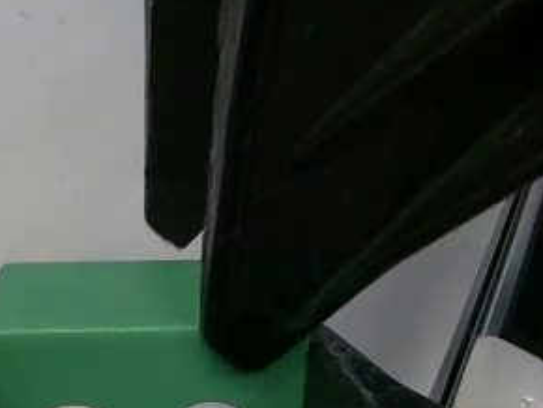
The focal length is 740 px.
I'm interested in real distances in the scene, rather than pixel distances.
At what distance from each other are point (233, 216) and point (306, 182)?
0.012m

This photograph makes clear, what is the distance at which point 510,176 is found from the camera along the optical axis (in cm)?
11.1

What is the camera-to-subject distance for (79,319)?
124mm

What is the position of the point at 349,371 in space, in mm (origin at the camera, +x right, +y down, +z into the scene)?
(12, 26, 114)

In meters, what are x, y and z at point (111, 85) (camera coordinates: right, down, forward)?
(-0.113, -0.084, 0.516)

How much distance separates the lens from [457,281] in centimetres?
46.8

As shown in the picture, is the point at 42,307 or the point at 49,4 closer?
the point at 42,307

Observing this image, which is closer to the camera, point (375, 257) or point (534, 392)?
point (375, 257)

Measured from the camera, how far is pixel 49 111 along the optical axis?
18.98 inches

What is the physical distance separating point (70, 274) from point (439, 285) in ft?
1.158

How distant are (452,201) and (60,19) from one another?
50.0cm

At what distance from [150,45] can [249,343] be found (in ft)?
0.245

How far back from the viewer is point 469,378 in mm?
412

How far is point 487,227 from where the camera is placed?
509mm

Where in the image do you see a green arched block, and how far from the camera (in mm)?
[139,364], 125 mm

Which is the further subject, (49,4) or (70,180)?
(49,4)

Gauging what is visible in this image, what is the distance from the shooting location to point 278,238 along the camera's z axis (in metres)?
0.113

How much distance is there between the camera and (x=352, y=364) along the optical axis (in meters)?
0.118
